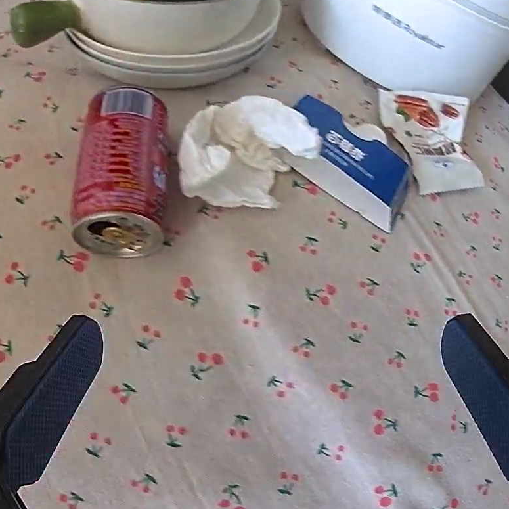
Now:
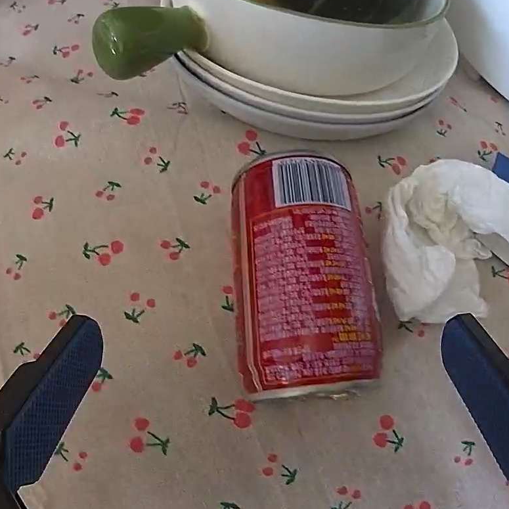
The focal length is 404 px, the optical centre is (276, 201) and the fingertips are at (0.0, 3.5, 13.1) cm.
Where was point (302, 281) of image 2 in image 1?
[105, 153]
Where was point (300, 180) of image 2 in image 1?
[118, 100]
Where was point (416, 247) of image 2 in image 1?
[199, 147]
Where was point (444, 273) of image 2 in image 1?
[220, 164]
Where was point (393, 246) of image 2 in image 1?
[184, 145]
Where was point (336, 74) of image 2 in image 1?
[172, 39]
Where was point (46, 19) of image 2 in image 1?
out of view
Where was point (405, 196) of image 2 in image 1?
[207, 117]
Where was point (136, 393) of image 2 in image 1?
[14, 246]
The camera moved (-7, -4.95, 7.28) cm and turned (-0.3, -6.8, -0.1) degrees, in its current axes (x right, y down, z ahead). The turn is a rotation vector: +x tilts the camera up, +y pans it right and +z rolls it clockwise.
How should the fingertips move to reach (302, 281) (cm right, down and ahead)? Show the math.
Match in image 1: (105, 153)
Lens distortion: too large to triangulate
Depth by eye ≈ 12.4 cm
Right of the camera = (x - centre x) * depth / focal length = (302 - 276) * 12.4 / 404 = 0.8 cm
Down from the camera = (y - centre y) * depth / focal length = (281 - 201) * 12.4 / 404 = 2.5 cm
From the fingertips = (right, down, depth) - fingertips = (0.8, 2.5, 12.4) - (0.0, 3.5, 13.1) = (0.8, -1.0, -0.7) cm
Would the fingertips close on that exact spot? maybe
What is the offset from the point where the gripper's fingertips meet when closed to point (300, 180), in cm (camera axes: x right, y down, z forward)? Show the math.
Match in image 1: (118, 100)
Lens distortion: too large to triangulate
Depth by eye ≈ 14.3 cm
Right of the camera = (x - centre x) * depth / focal length = (300 - 276) * 14.3 / 404 = 0.8 cm
Down from the camera = (y - centre y) * depth / focal length = (180 - 201) * 14.3 / 404 = -0.7 cm
From the fingertips = (right, down, depth) - fingertips = (0.8, -0.7, 14.3) - (0.0, 3.5, 13.1) = (0.8, -4.2, 1.2) cm
Would the fingertips close on that exact spot? no
